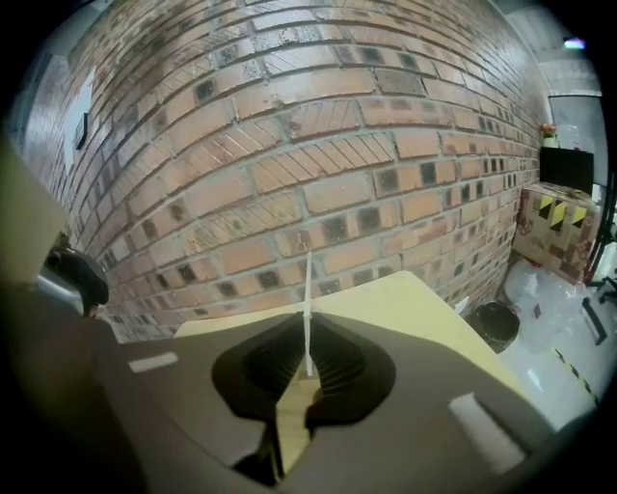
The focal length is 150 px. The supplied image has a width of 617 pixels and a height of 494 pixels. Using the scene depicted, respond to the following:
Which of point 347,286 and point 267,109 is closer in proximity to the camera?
point 267,109

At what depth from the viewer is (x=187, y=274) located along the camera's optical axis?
264mm

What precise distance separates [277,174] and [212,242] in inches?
6.71

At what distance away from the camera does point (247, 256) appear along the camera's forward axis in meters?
0.26

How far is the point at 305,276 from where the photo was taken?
28.3 centimetres

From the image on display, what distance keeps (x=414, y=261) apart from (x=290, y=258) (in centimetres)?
28.2

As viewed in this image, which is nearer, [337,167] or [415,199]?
[337,167]

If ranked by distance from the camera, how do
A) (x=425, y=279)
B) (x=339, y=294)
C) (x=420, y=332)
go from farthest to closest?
(x=425, y=279), (x=339, y=294), (x=420, y=332)

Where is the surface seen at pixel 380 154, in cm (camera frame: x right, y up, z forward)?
(12.1, 14.5, 20.9)

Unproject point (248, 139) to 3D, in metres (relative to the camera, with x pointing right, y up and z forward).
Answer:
(-0.091, 0.156, 0.187)

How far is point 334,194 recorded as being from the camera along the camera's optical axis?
0.754ft

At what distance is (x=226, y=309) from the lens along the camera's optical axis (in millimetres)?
305

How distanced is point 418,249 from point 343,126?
0.29m

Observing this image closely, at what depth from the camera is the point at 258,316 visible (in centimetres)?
29.7

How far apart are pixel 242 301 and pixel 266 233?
0.17 meters

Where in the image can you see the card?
[307,299]

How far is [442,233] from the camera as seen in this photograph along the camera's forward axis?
276 mm

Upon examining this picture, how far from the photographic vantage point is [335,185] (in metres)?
0.23
